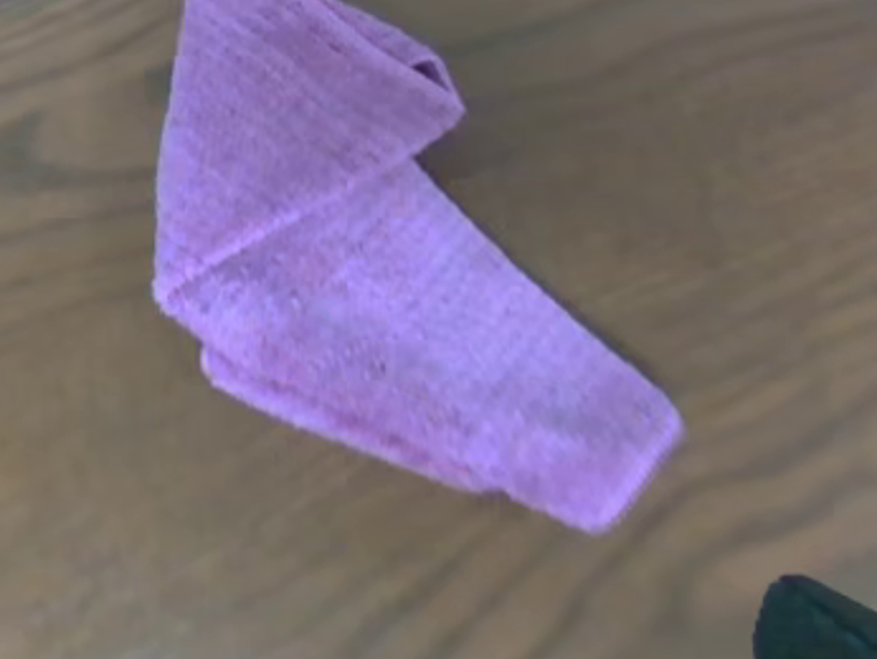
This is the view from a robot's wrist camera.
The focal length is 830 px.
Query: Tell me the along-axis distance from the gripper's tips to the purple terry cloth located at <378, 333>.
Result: About 20.9 centimeters
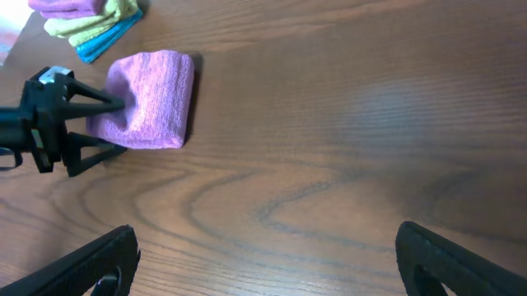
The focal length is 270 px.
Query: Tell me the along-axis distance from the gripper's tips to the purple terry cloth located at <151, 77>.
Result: About 28.1 centimeters
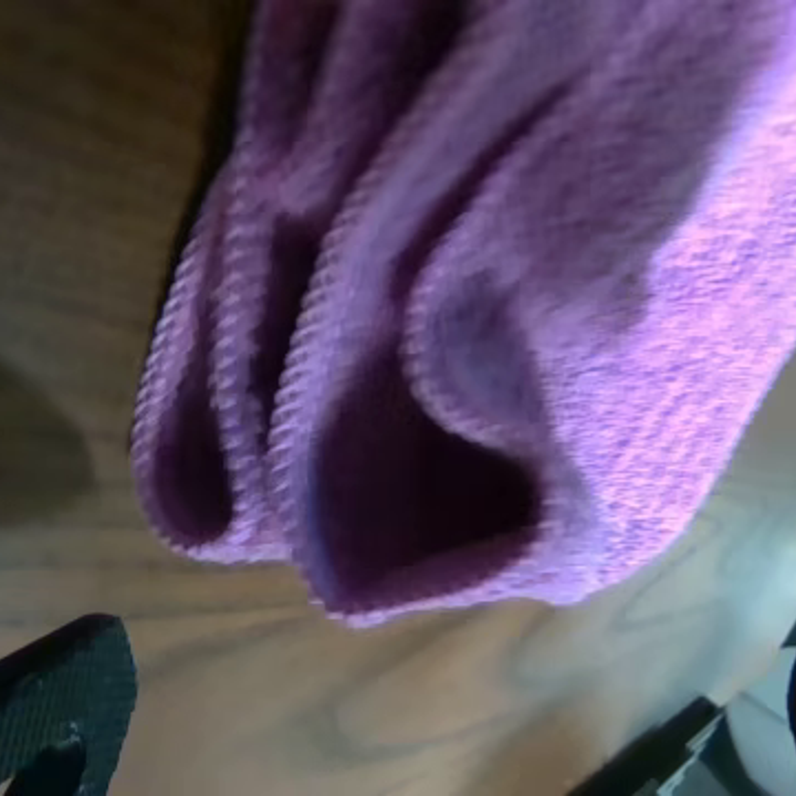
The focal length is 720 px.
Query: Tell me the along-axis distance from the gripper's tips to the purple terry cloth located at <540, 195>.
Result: About 2.3 centimeters
